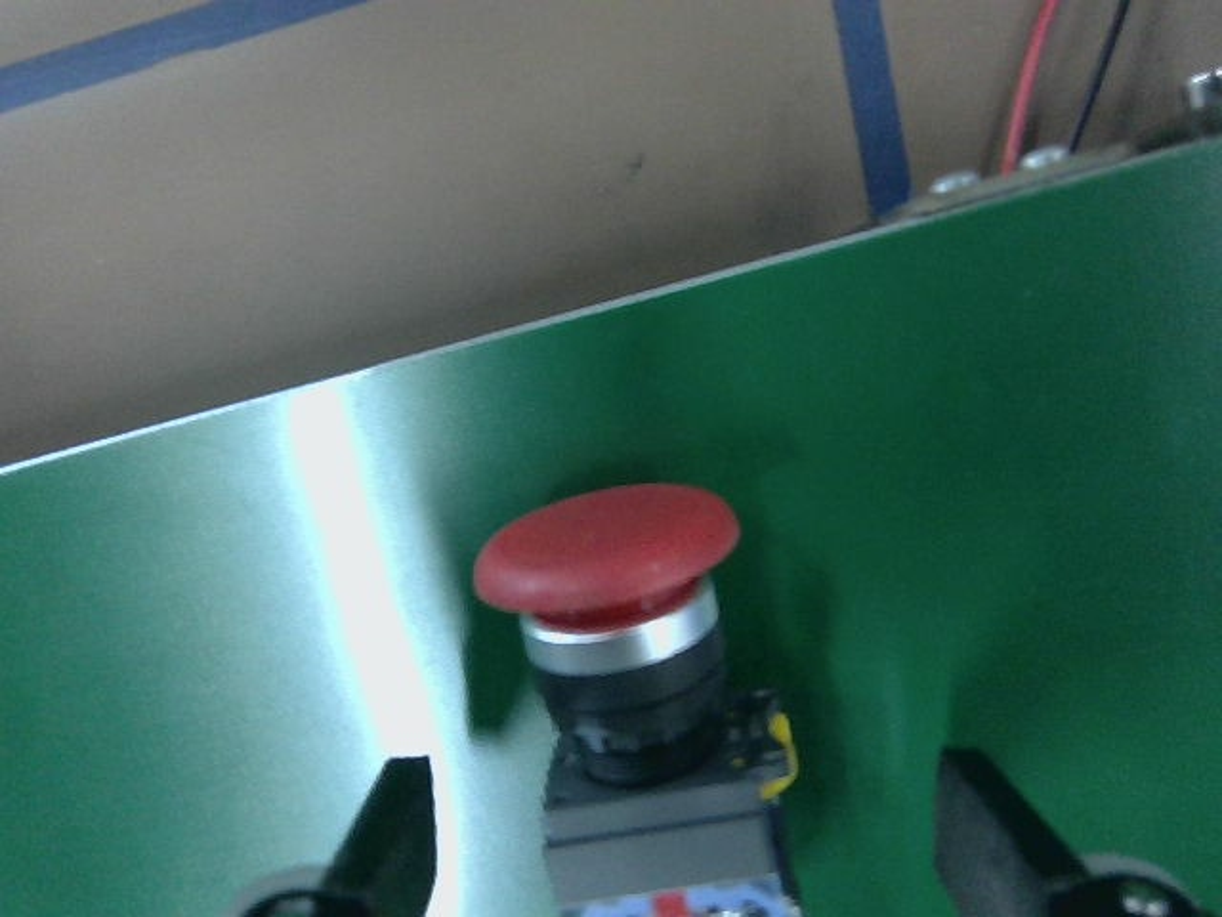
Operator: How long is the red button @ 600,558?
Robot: approx. 41 millimeters
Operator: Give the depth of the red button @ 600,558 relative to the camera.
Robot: approx. 127 millimeters
